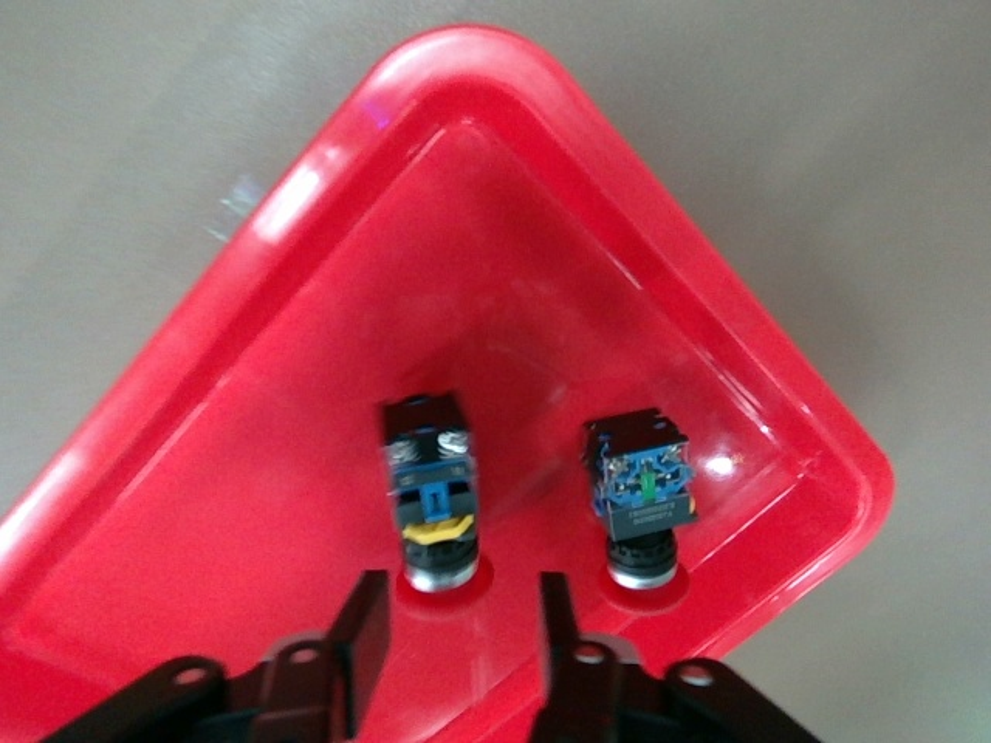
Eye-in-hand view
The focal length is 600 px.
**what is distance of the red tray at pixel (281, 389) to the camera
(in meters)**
0.217 meters.

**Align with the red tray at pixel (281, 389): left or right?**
Left.

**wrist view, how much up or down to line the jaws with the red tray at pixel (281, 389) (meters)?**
Up by 0.053 meters.

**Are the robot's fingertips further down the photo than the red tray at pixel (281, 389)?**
Yes.

